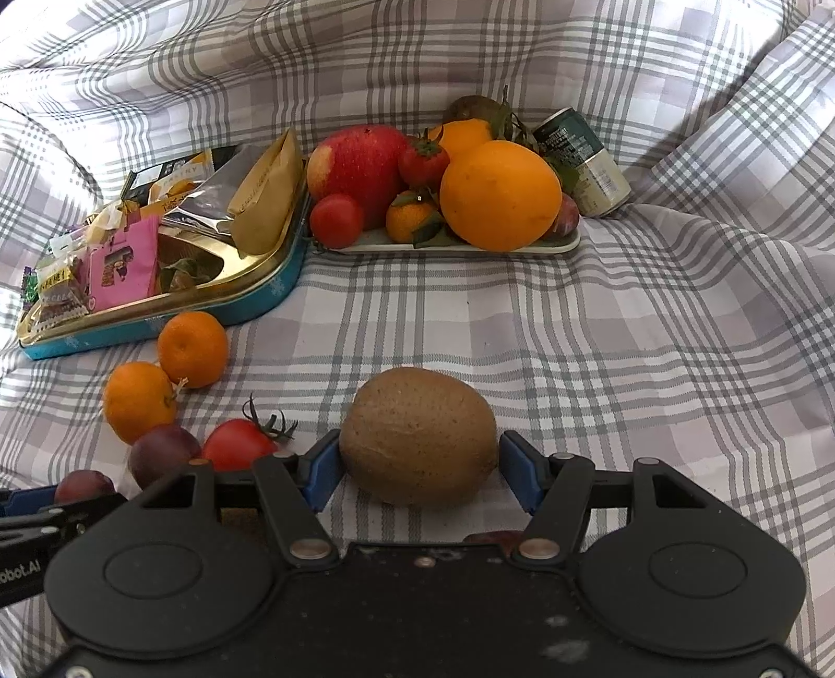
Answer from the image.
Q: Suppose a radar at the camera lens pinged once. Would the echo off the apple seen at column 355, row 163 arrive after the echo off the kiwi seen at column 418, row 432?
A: Yes.
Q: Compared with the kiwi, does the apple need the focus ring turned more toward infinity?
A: Yes.
